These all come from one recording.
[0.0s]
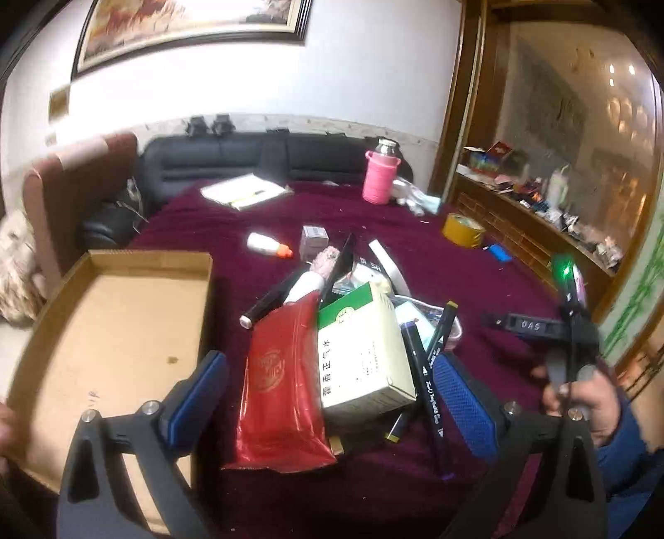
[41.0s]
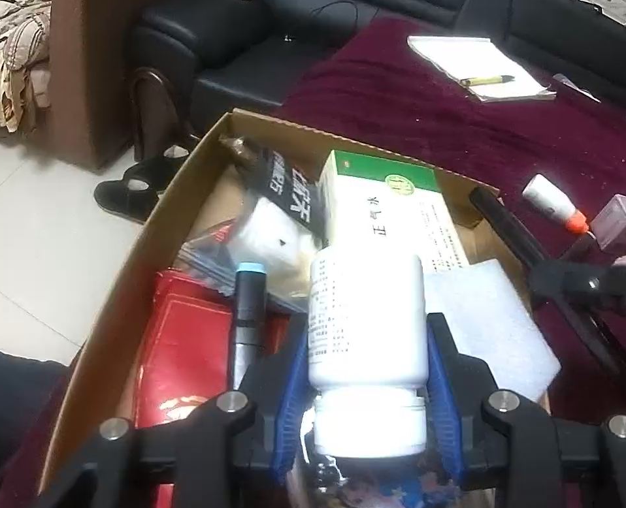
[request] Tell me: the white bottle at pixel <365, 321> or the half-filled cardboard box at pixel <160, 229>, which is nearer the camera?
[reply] The white bottle is nearer the lens.
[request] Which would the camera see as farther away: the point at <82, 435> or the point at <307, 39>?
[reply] It's the point at <307, 39>.
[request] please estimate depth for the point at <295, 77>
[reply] Close to 1125 mm.
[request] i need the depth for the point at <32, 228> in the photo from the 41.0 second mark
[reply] Roughly 1091 mm from the viewpoint.
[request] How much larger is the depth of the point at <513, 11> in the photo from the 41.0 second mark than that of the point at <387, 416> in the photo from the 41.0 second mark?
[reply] It's 1004 mm deeper.
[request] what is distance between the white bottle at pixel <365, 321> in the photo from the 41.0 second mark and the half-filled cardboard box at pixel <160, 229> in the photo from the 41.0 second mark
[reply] Looks like 133 mm.
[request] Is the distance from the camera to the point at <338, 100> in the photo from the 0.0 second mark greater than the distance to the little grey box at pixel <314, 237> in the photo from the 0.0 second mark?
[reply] yes
